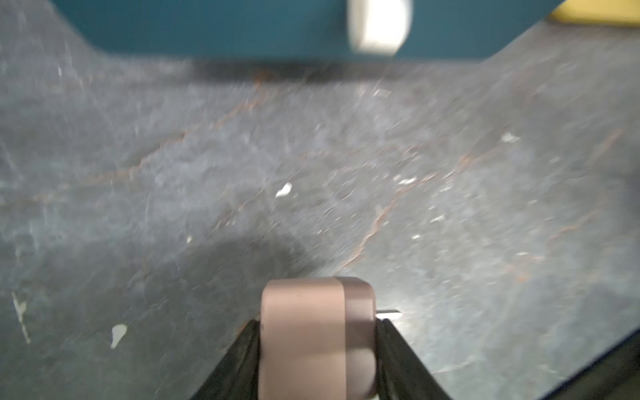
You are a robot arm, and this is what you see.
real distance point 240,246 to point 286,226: 3.1 centimeters
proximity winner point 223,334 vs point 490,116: point 223,334
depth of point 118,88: 14.4 centimeters
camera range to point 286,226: 15.0 centimeters
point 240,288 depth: 13.6 centimeters
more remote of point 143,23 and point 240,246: point 240,246
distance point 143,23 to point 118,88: 10.3 centimeters
